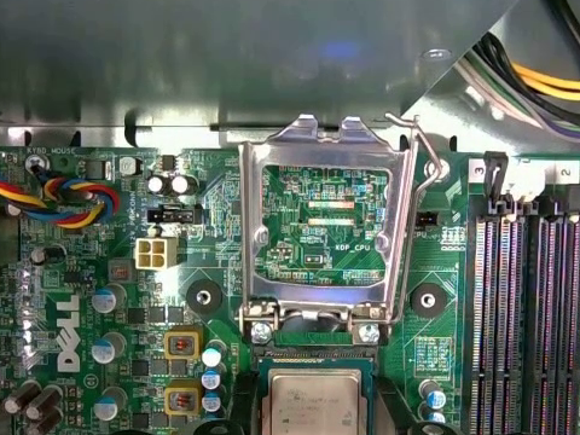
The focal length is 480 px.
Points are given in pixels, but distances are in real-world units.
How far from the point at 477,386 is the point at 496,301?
1.15 inches

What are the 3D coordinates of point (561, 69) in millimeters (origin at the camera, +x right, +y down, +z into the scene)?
(95, -52, 167)

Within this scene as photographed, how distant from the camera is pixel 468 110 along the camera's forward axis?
0.543 ft

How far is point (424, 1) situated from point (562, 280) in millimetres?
120

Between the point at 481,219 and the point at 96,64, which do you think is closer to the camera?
the point at 96,64

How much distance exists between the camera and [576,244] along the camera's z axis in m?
0.15

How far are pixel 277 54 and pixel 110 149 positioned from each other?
8.8 cm

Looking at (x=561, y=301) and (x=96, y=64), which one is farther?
(x=561, y=301)

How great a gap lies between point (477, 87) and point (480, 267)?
5.8cm

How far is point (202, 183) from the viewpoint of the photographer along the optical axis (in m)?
0.16

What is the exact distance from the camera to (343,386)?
0.493 ft

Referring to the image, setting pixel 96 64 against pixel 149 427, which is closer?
pixel 96 64

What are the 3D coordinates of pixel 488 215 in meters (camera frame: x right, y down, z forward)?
(0.065, -0.001, 0.154)

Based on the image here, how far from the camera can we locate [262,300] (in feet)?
0.51

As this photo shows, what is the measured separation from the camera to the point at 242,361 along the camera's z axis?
159mm

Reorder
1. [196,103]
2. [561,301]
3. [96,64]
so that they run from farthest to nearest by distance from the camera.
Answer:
[561,301], [196,103], [96,64]

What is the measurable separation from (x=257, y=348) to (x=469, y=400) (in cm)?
7.3

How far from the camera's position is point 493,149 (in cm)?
16.5

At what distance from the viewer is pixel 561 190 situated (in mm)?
148

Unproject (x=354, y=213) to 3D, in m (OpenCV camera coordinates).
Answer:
(0.021, -0.001, 0.158)

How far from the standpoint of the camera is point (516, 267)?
155 millimetres

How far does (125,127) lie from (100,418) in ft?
0.32

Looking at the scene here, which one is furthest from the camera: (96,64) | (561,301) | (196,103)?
(561,301)
